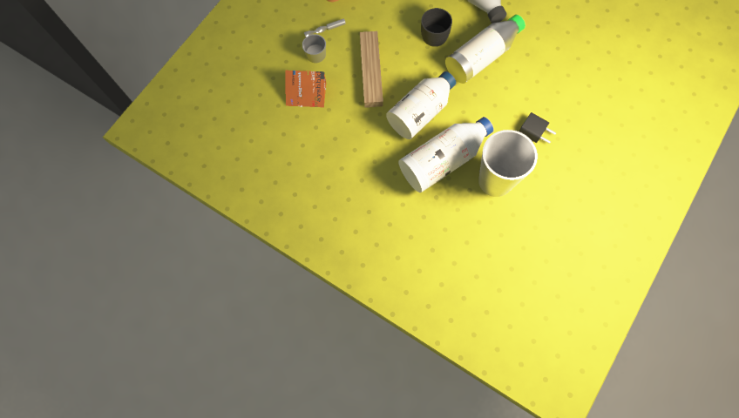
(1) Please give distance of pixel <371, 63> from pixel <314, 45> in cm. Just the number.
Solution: 11.3
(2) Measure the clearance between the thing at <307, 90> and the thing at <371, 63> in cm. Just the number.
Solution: 6.5
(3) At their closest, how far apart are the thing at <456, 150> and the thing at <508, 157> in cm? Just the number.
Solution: 1.7
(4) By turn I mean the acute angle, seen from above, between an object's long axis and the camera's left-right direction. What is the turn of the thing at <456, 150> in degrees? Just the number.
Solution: 35
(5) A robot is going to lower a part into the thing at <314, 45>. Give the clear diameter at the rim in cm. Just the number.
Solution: 3.8
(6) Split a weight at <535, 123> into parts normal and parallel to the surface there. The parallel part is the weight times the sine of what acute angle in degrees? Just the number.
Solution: 0
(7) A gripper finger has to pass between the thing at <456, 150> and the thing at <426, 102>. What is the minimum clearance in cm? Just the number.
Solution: 2.4
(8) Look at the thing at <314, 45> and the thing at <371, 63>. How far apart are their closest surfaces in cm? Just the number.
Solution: 6.1
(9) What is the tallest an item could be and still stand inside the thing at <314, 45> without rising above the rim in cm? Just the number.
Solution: 2.4
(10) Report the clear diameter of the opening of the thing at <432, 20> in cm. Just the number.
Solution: 5.0
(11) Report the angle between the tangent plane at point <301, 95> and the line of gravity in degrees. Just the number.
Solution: 54
